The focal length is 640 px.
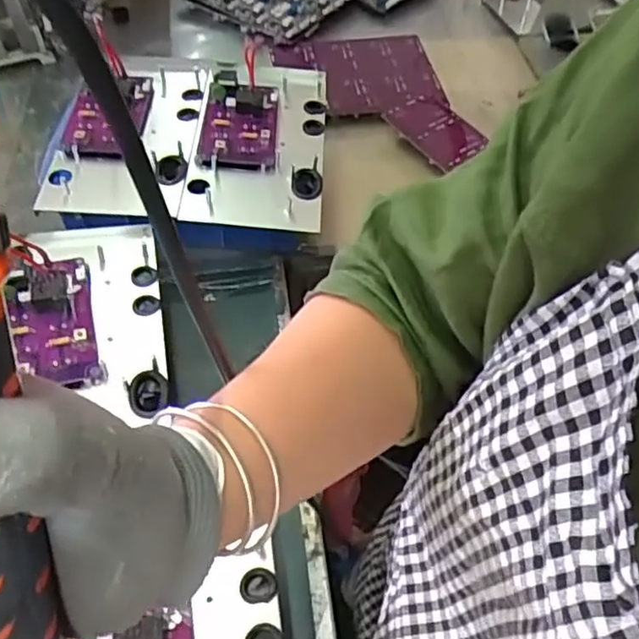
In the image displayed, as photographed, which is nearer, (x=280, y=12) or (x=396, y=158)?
(x=396, y=158)

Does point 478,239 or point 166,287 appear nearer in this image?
point 478,239

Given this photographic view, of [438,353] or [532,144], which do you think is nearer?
[532,144]

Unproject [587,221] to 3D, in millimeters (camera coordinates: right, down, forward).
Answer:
(88, -32, 214)

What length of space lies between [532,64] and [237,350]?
26.73 inches

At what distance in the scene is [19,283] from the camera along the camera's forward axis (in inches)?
22.48

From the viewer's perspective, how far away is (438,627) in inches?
12.23

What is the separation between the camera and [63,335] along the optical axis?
0.560 m

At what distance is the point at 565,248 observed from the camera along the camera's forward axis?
0.221m

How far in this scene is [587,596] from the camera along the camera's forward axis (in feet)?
0.609

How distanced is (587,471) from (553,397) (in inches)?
1.00

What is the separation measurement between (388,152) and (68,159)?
40.9cm

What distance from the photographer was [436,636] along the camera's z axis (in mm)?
310

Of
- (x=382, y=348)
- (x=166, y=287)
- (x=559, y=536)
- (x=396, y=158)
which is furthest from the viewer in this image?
(x=396, y=158)

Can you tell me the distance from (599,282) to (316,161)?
0.539 metres

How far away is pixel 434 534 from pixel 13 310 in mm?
438

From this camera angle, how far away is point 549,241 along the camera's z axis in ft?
0.729

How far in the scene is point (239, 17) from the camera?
40.15 inches

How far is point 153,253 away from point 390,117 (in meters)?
0.412

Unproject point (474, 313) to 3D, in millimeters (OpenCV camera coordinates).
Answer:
(69, -3, 287)

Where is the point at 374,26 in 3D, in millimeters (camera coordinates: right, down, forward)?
(88, -469, 1041)

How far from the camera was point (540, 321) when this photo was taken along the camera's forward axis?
239 mm

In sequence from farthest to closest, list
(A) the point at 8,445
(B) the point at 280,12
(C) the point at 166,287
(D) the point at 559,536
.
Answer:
1. (B) the point at 280,12
2. (C) the point at 166,287
3. (D) the point at 559,536
4. (A) the point at 8,445
